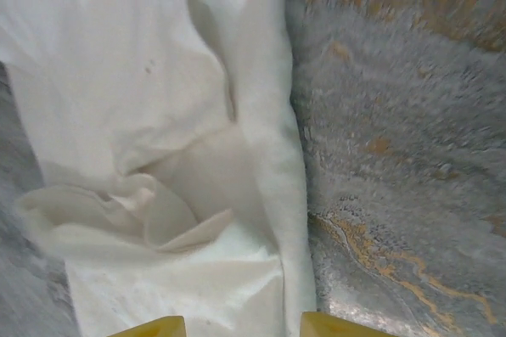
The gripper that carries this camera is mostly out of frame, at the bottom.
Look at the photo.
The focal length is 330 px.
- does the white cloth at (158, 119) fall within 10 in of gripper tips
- yes
